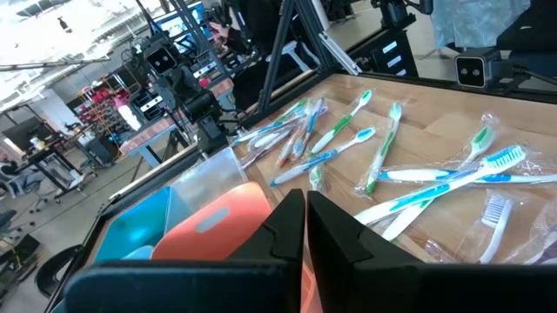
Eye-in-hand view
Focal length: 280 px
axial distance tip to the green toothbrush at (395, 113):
13.5 inches
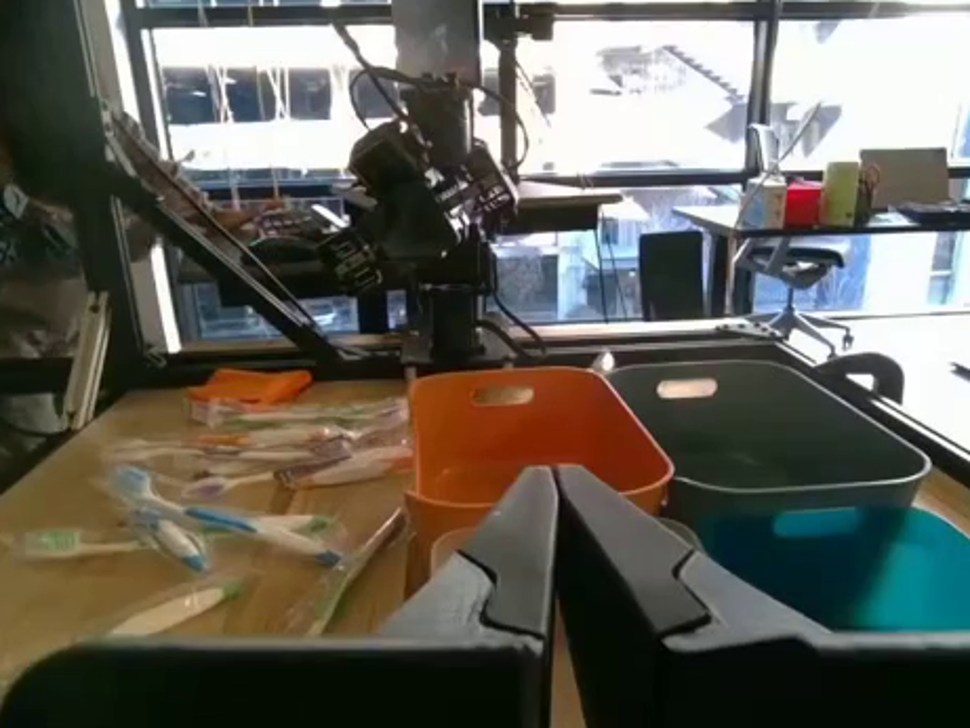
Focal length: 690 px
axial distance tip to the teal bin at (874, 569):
8.0 inches
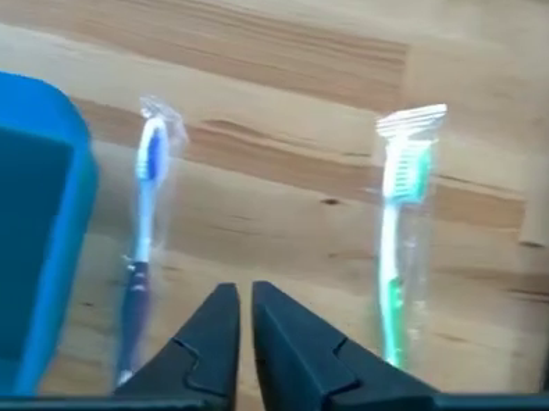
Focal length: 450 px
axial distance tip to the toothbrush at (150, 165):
4.5 inches
